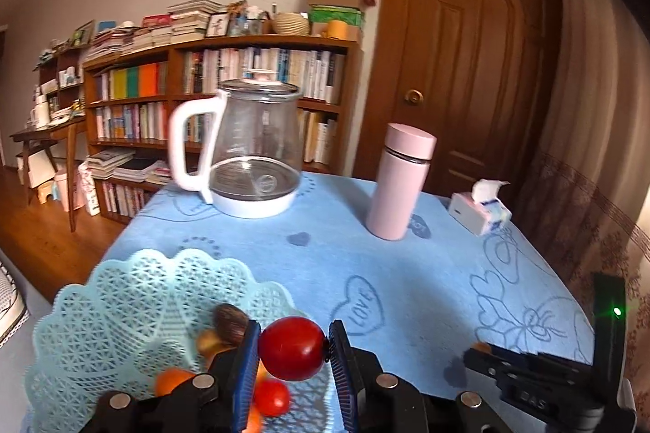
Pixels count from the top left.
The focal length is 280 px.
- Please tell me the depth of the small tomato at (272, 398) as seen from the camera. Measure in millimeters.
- From the lens, the small tomato at (272, 398) is about 166 mm away.
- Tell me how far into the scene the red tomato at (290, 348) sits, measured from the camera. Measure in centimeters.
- Measured from the camera, the red tomato at (290, 348) is 10.5 cm away.
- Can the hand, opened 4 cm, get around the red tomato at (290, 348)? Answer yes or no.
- Yes
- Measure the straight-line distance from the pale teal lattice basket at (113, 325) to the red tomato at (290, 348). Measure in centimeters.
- Measured in 3D, the distance from the pale teal lattice basket at (113, 325) to the red tomato at (290, 348) is 17.7 cm.
